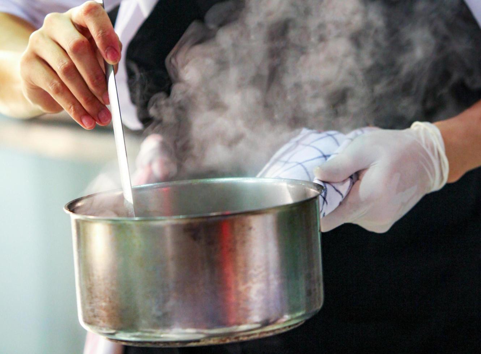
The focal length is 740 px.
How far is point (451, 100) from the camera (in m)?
0.675
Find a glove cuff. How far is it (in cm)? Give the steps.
Position in the image: (434, 151)
Edge pixels: (425, 121), (443, 186)
Span in the image = √((443 − 425)² + (186 − 121)²) = 67 px
Actual span ≈ 6.0 cm
Depth = focal length × actual span / span in the image = 740 × 6.0 / 67 = 66.3 cm
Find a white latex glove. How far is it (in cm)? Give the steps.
Position in the image: (386, 175)
Edge pixels: (320, 223), (442, 140)
Span in the image = √((442 − 320)² + (223 − 140)²) = 148 px
Actual span ≈ 12.4 cm
Depth = focal length × actual span / span in the image = 740 × 12.4 / 148 = 62.0 cm
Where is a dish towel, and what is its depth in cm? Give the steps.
Position in the image: (312, 158)
Edge pixels: (269, 161), (356, 173)
Span in the image = √((356 − 269)² + (173 − 161)²) = 88 px
Actual span ≈ 7.0 cm
Depth = focal length × actual span / span in the image = 740 × 7.0 / 88 = 58.9 cm
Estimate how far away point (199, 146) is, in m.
0.685
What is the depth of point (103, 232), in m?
0.359
